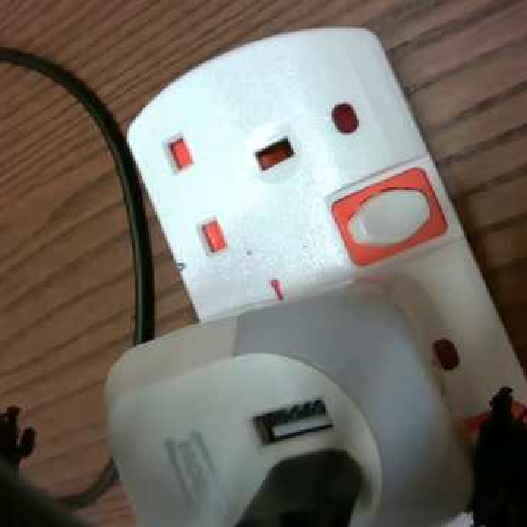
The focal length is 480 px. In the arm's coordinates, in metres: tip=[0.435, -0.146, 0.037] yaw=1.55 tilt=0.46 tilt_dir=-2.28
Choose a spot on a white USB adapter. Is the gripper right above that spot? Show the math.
White USB adapter: pixel (283, 410)
Spot straight below the gripper: (248, 435)
Gap right in the picture ≈ 0.011 m
Gap up in the picture ≈ 0.012 m
Picture right, in the arm's axes = (cos(yaw), sin(yaw)) = (cos(1.55), sin(1.55)) = (0.021, 1.000)
Picture up, in the arm's axes = (-sin(yaw), cos(yaw)) = (-1.000, 0.021)
Move = gap right * picture right + gap up * picture up = 0.011 * (0.021, 1.000) + 0.012 * (-1.000, 0.021) = (-0.012, 0.011) m
Goal = tip + move = (0.435, -0.146) + (-0.012, 0.011) = (0.423, -0.135) m
Length of the move = sqrt((-0.012)^2 + 0.011^2) = 0.016 m
Lined up (within 0.02 m)? 0.016 < 0.02, so yes
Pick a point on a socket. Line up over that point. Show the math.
Socket: pixel (268, 174)
Spot straight below the gripper: (248, 435)
Gap right in the picture ≈ -0.004 m
Gap up in the picture ≈ 0.052 m
Picture right, in the arm's axes = (cos(yaw), sin(yaw)) = (cos(1.55), sin(1.55)) = (0.021, 1.000)
Picture up, in the arm's axes = (-sin(yaw), cos(yaw)) = (-1.000, 0.021)
Move = gap right * picture right + gap up * picture up = -0.004 * (0.021, 1.000) + 0.052 * (-1.000, 0.021) = (-0.052, -0.003) m
Goal = tip + move = (0.435, -0.146) + (-0.052, -0.003) = (0.383, -0.149) m
Length of the move = sqrt((-0.052)^2 + (-0.003)^2) = 0.052 m
Already lined up (within 0.02 m)? 0.052 >= 0.02, so no
